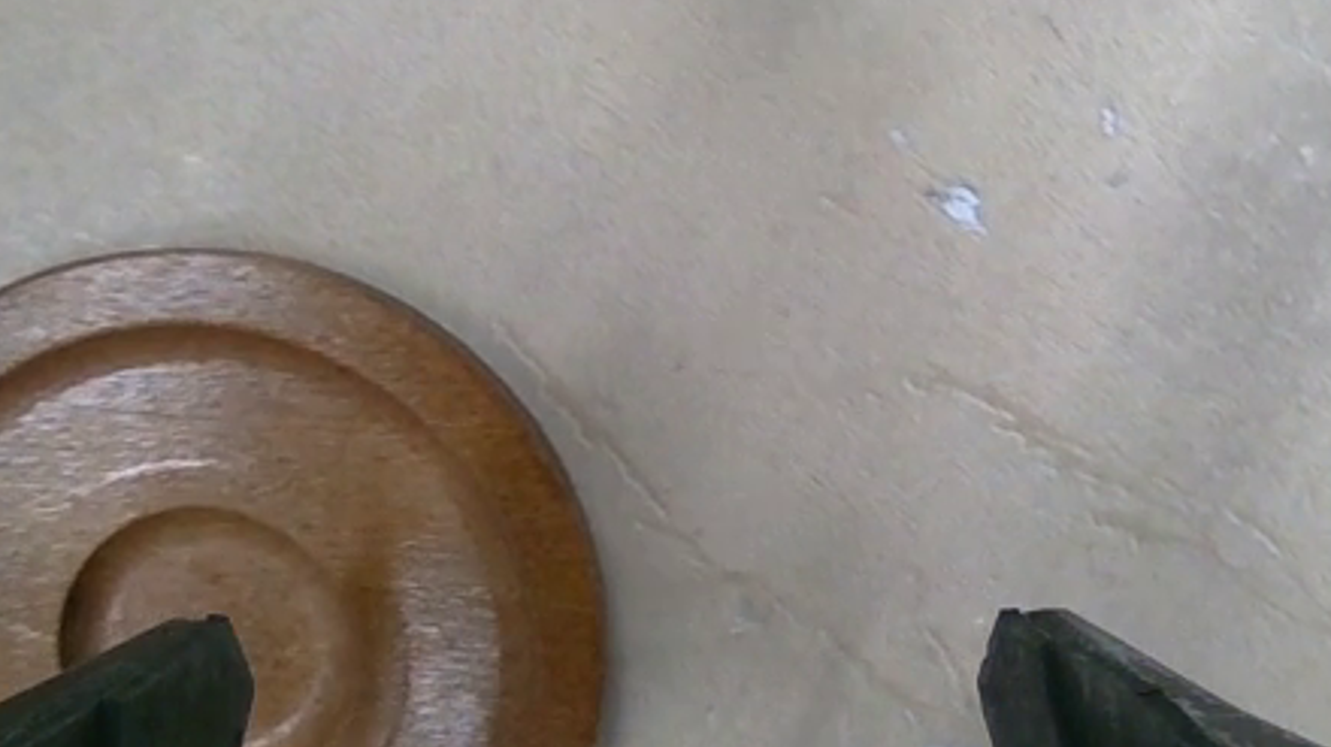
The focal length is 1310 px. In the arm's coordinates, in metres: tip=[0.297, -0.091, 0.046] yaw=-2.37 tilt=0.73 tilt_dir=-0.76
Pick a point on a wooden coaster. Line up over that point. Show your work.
Wooden coaster: at (183, 440)
Where the gripper would land: (639, 583)
Error right in the picture ≈ -0.060 m
Error up in the picture ≈ 0.020 m
Picture right, in the arm's axes = (cos(yaw), sin(yaw)) = (cos(-2.37), sin(-2.37)) = (-0.717, -0.697)
Picture up, in the arm's axes = (-sin(yaw), cos(yaw)) = (0.697, -0.717)
Move = error right · picture right + error up · picture up = -0.060 · (-0.717, -0.697) + 0.020 · (0.697, -0.717) = (0.057, 0.027) m
Goal = tip + move = (0.297, -0.091) + (0.057, 0.027) = (0.354, -0.064) m
Length of the move = √(0.057² + 0.027²) = 0.063 m
Lined up before the move (within 0.02 m)? 0.063 ≥ 0.02, so no
